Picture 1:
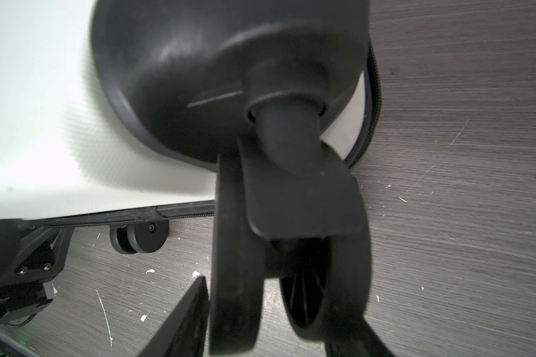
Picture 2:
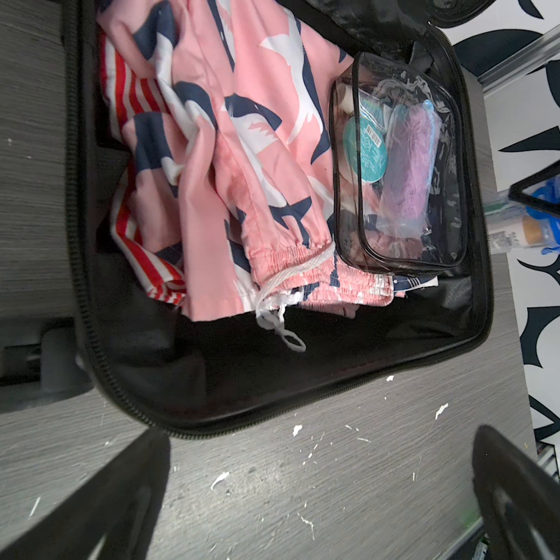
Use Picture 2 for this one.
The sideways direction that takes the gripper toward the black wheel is left.
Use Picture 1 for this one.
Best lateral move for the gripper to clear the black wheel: right.
